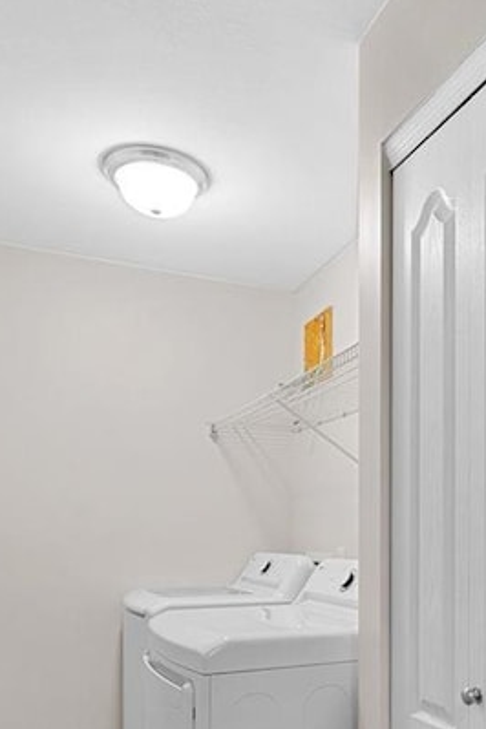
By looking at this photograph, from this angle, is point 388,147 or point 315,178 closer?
point 388,147

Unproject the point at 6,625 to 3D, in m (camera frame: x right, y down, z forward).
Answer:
(-1.01, 1.14, 3.36)

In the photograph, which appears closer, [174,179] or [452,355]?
[452,355]

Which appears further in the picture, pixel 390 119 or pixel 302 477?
pixel 302 477

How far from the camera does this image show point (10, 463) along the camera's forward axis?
352 centimetres

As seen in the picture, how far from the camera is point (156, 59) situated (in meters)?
2.33

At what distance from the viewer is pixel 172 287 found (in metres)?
3.92

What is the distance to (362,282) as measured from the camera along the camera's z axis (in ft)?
6.29

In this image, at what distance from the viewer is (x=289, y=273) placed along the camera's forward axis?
386cm

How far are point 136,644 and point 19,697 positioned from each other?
669mm

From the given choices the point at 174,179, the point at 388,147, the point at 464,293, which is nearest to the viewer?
the point at 464,293

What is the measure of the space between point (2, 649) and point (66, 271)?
1.69 meters

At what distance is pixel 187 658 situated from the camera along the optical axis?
5.93 feet

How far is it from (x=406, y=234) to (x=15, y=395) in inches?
90.6

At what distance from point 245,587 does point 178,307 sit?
4.51 feet

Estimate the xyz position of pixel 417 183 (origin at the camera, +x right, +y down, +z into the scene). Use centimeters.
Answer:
(39, -38, 174)

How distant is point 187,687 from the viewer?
1.78 metres

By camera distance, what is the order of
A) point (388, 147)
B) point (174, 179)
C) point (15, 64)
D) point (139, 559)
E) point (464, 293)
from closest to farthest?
point (464, 293) < point (388, 147) < point (15, 64) < point (174, 179) < point (139, 559)

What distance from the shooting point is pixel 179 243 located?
361cm

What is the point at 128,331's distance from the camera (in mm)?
3803

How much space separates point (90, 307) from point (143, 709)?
1974 mm

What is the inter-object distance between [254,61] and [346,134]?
443mm

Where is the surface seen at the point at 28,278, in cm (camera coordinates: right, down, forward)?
(-91, -33, 372)
